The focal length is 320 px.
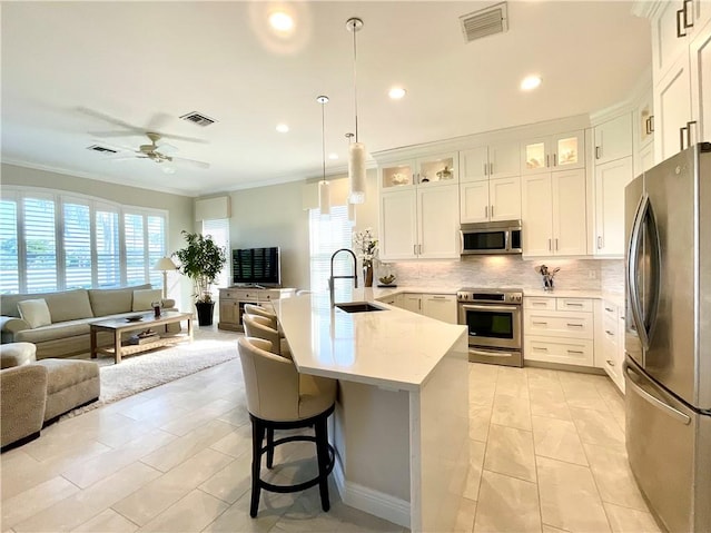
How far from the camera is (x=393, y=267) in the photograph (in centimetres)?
524

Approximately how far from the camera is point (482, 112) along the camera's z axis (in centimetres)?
354

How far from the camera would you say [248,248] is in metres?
6.73

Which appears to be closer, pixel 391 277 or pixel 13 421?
pixel 13 421

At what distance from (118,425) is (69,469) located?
1.89ft

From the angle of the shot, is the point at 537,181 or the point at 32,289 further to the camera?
the point at 32,289

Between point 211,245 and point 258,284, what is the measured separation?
1.40 metres

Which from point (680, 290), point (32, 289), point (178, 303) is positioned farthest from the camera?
point (178, 303)

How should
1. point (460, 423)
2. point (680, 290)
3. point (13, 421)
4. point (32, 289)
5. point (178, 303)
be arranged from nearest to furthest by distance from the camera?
point (680, 290) < point (460, 423) < point (13, 421) < point (32, 289) < point (178, 303)

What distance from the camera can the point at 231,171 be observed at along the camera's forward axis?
578 cm

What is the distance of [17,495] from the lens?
1.87 metres

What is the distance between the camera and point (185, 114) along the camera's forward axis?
136 inches

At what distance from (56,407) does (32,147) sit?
12.5 ft

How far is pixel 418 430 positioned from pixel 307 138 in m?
3.93

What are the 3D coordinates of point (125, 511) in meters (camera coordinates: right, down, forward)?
(-1.26, 1.34, 1.73)

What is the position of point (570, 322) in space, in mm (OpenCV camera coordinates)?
(2507, 650, 3695)

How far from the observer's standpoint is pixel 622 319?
9.68ft

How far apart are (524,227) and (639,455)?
9.20 feet

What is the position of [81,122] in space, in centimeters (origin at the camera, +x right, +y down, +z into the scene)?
(-313, -164, 363)

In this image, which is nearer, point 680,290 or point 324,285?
point 680,290

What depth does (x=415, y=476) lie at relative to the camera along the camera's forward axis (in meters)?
1.14

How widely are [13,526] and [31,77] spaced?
3.32 meters

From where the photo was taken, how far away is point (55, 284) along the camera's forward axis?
5.24 metres
